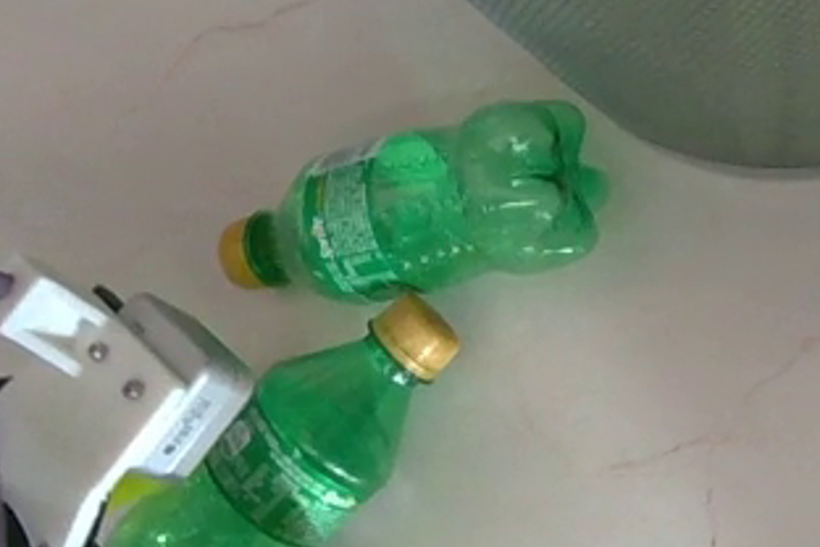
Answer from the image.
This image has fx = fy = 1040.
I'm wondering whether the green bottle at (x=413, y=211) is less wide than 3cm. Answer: No.
